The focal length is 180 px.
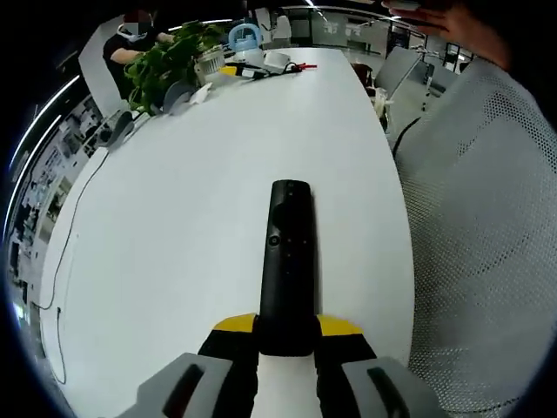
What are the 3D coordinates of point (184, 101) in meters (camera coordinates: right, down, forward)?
(-0.279, -0.327, 0.354)

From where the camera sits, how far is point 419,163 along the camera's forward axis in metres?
0.161

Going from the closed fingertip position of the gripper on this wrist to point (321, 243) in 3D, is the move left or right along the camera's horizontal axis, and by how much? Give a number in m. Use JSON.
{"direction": "right", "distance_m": 0.032}

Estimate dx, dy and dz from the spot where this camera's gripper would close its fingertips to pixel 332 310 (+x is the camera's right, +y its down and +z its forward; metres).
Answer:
(0.037, 0.017, 0.003)

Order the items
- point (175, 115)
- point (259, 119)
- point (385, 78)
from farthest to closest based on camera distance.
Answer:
1. point (385, 78)
2. point (175, 115)
3. point (259, 119)

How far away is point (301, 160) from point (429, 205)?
15.1 centimetres

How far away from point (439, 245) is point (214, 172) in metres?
0.259

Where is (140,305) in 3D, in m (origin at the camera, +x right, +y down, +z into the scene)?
(-0.160, 0.089, 0.137)

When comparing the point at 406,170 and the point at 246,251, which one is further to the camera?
the point at 406,170

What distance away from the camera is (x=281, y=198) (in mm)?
147

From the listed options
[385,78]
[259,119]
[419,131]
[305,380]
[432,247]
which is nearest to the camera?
[305,380]

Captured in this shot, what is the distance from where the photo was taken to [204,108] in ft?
1.099

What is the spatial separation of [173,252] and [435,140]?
303 mm

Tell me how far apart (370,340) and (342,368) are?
0.264 feet

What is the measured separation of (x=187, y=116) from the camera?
33.0 centimetres

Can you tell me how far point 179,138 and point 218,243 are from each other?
0.823 feet

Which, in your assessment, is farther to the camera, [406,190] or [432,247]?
[406,190]

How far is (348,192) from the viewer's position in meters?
0.178

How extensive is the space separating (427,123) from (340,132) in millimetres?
125

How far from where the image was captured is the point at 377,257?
0.469ft

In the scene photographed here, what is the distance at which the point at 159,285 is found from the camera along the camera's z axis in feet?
0.483

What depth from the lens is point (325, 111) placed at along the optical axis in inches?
10.42

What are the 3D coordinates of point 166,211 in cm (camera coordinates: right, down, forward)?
(-15.0, -1.5, 19.2)

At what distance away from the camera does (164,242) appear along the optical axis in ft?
0.561

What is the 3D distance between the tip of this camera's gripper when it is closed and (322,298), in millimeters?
32

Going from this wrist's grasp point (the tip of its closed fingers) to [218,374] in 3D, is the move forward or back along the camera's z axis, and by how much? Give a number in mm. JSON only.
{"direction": "back", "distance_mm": 77}

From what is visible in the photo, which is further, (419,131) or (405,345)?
(419,131)
